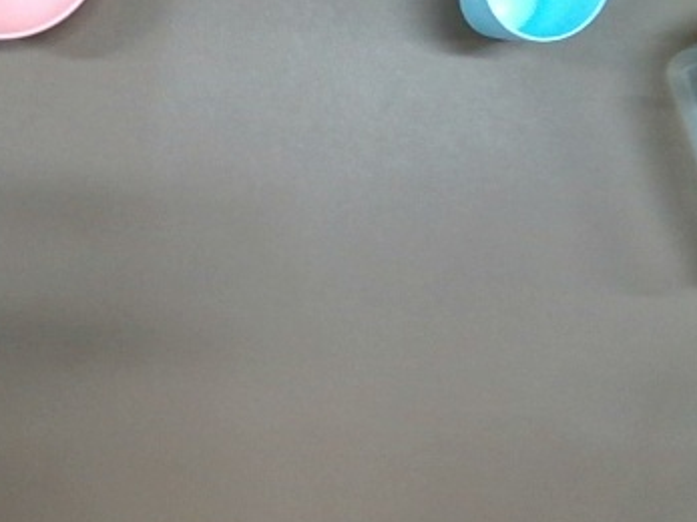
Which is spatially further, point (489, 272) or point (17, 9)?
point (489, 272)

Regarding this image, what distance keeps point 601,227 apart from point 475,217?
9.5cm

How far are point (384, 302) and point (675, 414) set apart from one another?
0.25 meters

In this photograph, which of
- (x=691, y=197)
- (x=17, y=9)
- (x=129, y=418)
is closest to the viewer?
(x=17, y=9)

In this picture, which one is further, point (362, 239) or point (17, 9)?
point (362, 239)

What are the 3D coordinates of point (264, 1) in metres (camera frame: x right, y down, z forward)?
(-0.057, -0.174, 0.525)

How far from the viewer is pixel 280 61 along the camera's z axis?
0.53m

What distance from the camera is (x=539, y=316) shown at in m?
0.59

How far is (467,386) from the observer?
23.32 inches

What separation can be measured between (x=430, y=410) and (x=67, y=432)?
27.1 cm

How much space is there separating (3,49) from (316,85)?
21.2cm

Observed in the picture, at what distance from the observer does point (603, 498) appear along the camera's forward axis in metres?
0.63

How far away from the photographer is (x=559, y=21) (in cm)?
50.9

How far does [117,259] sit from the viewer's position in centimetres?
53.5

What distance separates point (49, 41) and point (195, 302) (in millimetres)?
203

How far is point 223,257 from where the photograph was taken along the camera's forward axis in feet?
1.79

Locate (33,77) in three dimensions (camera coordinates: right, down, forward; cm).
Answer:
(-21.2, -12.4, 50.8)

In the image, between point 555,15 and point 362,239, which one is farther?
point 362,239

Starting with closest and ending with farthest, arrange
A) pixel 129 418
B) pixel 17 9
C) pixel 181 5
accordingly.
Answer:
pixel 17 9 → pixel 181 5 → pixel 129 418

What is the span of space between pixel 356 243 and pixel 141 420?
20.3 cm

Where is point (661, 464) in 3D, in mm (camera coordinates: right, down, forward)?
(244, 161, 629)

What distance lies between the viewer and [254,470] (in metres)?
0.58

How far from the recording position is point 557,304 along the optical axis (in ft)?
1.95
